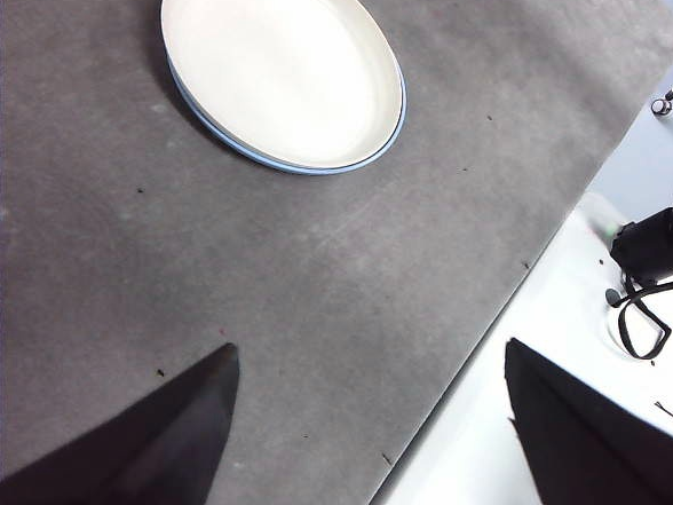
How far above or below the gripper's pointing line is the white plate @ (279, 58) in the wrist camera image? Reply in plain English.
In the wrist camera image, the vertical offset of the white plate from the gripper's pointing line is 5 cm up.
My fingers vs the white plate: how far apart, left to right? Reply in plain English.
The sideways correction needed to align the end effector with the white plate is 8 cm to the left.
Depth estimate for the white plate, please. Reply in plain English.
The distance from the camera to the white plate comes out to 44 cm.
